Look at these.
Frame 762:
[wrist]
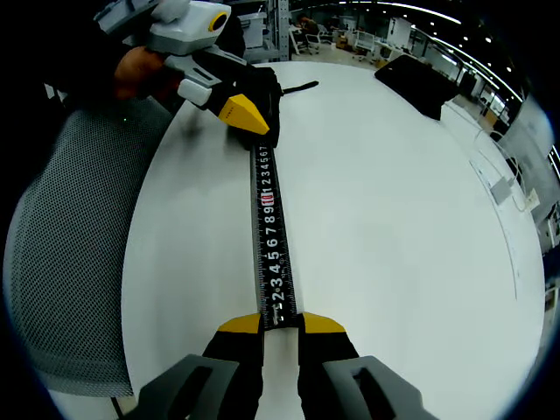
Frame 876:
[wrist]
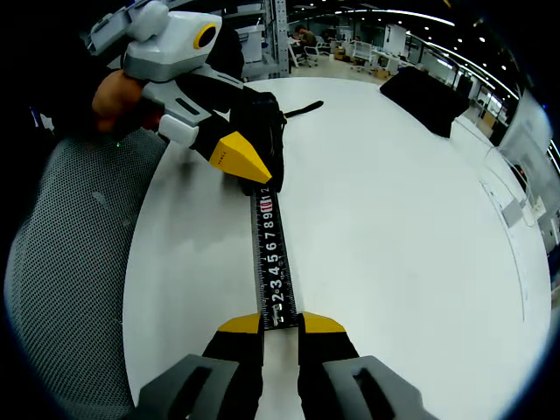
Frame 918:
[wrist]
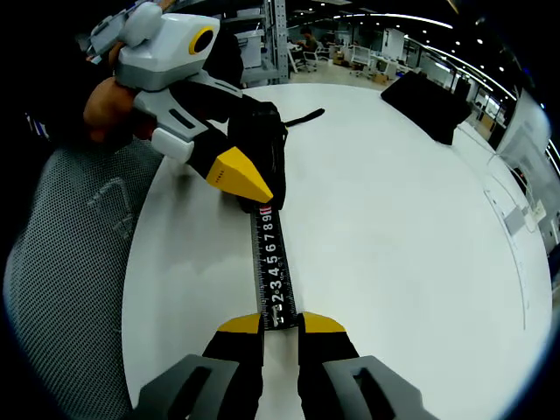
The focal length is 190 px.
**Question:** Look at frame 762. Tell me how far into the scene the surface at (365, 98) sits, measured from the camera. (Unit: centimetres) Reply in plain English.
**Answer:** From where the picture was taken, the surface at (365, 98) is about 25.1 cm away.

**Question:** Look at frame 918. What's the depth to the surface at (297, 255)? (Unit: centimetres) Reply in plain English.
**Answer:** The surface at (297, 255) sits 14.9 cm from the camera.

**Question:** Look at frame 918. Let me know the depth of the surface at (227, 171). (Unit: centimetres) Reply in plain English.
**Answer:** The z-distance from the camera to the surface at (227, 171) is 12.3 cm.

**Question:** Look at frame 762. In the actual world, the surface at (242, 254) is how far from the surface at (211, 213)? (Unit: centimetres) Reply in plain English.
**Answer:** Taking depth into account, the surface at (242, 254) and the surface at (211, 213) are 5.0 cm apart.

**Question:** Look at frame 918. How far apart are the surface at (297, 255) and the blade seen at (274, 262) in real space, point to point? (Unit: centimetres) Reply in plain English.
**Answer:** The real-world distance between the surface at (297, 255) and the blade seen at (274, 262) is approximately 3.2 cm.

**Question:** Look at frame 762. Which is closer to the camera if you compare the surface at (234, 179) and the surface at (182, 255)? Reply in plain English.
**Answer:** Of the two, the surface at (234, 179) and the surface at (182, 255), the one nearest the camera is the surface at (182, 255).

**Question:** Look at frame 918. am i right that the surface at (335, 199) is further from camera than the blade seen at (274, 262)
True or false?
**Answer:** True

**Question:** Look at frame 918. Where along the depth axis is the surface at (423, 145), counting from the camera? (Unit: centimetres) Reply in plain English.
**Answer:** The distance between the lens and the surface at (423, 145) is 22.5 cm.

